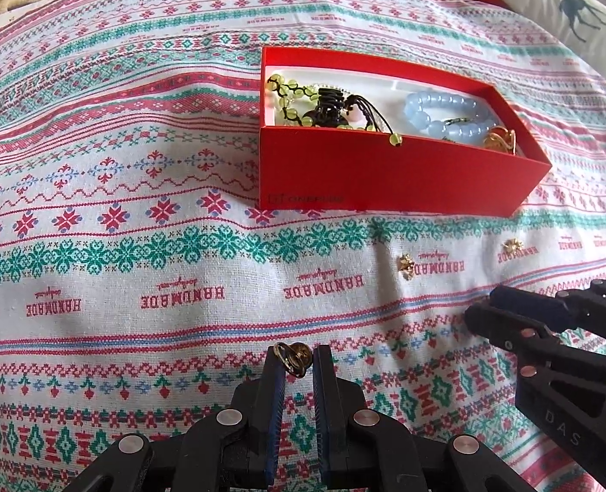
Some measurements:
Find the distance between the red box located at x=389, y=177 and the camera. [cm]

16.3 cm.

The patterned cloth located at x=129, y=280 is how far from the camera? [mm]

138 mm.

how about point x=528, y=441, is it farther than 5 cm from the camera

Yes.

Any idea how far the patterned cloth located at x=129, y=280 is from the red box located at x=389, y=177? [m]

0.143 m.

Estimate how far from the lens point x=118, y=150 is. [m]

0.168 m.

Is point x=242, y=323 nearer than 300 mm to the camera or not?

Yes.

